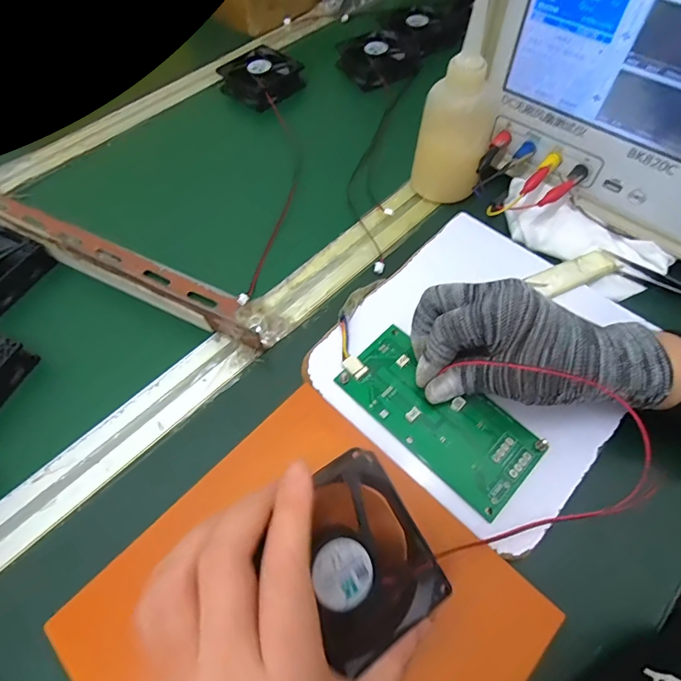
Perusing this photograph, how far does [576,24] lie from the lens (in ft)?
0.993

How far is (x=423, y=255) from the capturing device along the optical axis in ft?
1.182

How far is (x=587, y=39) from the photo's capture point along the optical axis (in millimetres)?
305

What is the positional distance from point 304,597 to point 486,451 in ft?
0.521

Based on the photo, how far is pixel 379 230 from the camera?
39.6 cm

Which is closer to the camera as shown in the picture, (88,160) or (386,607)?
(386,607)

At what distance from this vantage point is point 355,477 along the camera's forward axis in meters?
0.204

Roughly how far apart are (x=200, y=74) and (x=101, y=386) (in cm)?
39.1

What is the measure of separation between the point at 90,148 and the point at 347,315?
1.286 feet

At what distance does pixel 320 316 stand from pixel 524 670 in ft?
0.847

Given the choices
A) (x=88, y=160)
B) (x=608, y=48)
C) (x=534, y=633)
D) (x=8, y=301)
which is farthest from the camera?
(x=88, y=160)

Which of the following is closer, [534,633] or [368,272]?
[534,633]

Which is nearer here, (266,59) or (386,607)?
(386,607)

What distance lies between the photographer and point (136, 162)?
0.519 meters

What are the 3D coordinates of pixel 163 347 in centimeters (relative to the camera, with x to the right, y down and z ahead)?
(-19.9, 0.8, 47.7)

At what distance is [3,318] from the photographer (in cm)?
37.9

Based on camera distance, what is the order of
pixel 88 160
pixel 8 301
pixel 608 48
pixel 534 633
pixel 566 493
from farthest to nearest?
pixel 88 160, pixel 8 301, pixel 608 48, pixel 566 493, pixel 534 633

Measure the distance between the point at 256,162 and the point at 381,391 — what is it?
41.0 cm

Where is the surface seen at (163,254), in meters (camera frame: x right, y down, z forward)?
(-0.231, -0.112, 0.551)

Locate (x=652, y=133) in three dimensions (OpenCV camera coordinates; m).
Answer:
(0.231, -0.153, 0.313)

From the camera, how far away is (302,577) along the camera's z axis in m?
0.165

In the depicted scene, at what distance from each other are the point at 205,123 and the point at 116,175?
0.422 feet

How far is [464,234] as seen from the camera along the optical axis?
0.370 meters
